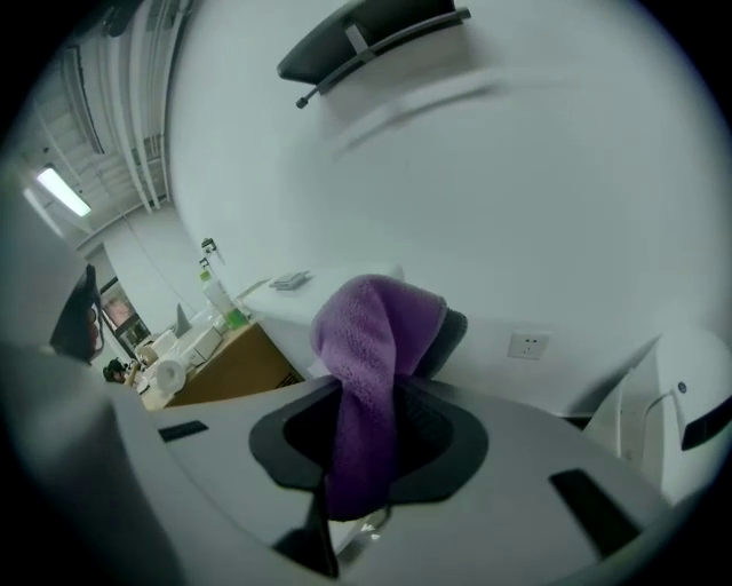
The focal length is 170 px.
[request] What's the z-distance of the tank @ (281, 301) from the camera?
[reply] 23.3 cm
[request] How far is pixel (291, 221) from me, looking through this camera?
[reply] 48.0 cm
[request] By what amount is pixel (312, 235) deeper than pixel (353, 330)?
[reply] 38.4 cm
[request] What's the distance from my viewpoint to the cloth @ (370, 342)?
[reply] 7.7 cm
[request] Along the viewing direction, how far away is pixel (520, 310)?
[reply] 26.1 cm
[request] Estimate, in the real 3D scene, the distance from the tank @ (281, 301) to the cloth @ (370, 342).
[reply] 20.0 cm
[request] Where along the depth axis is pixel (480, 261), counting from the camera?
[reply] 26.4 cm
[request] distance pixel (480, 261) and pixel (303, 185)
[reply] 42.7 cm
